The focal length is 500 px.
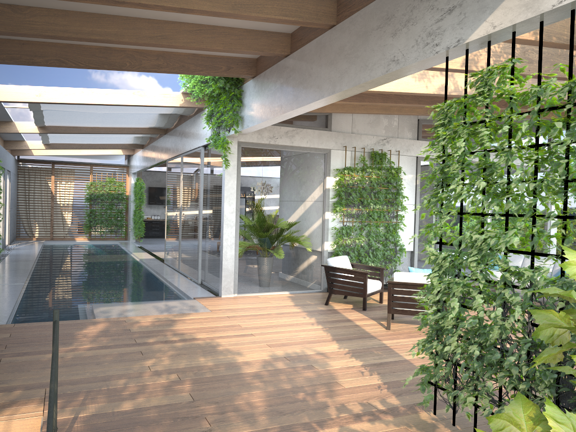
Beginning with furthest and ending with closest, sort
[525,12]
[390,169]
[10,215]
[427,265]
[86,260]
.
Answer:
[10,215] → [86,260] → [427,265] → [390,169] → [525,12]

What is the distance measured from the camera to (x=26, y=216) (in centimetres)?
1976

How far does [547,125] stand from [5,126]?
12.2 m

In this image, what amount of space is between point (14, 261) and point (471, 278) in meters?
12.2

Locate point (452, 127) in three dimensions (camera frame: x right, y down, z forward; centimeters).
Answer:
(115, -61, 348)

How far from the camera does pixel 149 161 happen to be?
1581 centimetres

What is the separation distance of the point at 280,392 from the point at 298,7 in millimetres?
3591

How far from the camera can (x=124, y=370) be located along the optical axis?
15.2 feet

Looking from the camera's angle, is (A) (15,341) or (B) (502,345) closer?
(B) (502,345)

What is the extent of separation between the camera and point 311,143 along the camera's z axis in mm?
9042

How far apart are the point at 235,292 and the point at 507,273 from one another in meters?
5.97

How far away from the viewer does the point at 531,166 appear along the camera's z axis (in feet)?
9.52

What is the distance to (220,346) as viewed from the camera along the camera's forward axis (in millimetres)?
5509

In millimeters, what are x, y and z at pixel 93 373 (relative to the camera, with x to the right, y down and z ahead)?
(-1769, 1427, 4528)

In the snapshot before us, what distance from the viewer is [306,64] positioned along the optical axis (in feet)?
18.4

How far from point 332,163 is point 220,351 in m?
4.89

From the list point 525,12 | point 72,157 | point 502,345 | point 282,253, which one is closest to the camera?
point 525,12

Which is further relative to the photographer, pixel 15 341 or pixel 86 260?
pixel 86 260

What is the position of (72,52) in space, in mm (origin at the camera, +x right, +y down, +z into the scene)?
(-2664, -2018, 6160)

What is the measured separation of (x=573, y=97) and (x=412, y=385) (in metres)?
2.80

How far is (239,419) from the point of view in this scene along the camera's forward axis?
3632 mm

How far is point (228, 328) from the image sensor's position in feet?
20.7

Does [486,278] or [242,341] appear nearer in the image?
[486,278]
